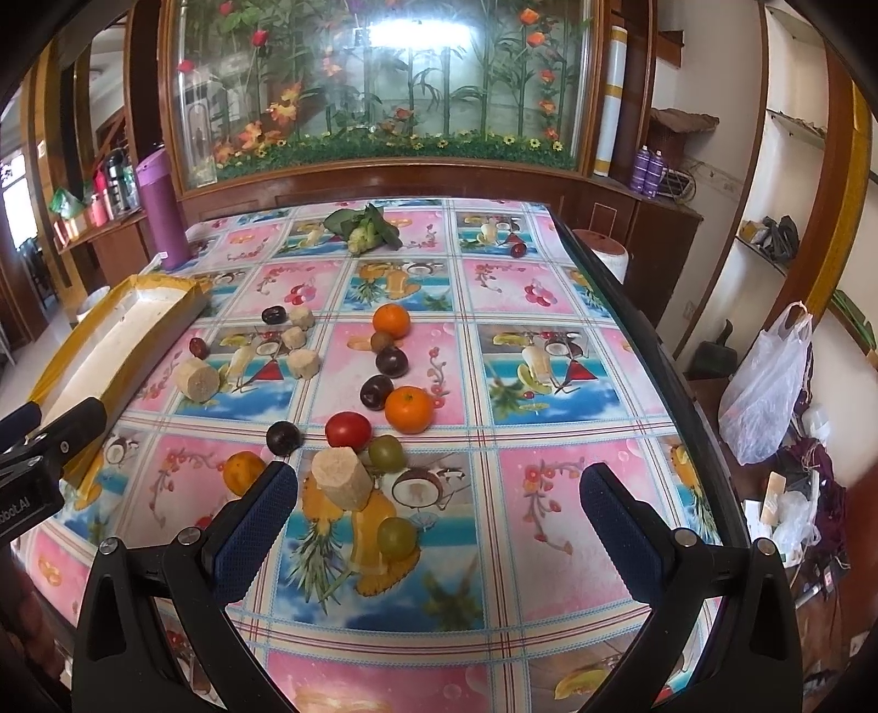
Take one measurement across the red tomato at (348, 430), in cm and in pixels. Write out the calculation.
Physical size ≈ 3.2 cm
Opposite edges: (325, 426), (371, 434)
Apparent size = √((371 − 325)² + (434 − 426)²) = 47 px
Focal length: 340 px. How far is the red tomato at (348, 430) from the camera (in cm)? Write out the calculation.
Distance = focal length × physical size / apparent size = 340 × 3.2 / 47 = 23.1 cm
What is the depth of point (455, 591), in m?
0.164
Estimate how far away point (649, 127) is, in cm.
95.4
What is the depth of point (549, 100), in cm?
100.9
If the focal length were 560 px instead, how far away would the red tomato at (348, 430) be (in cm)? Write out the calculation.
Distance = focal length × physical size / apparent size = 560 × 3.2 / 47 = 38.1 cm
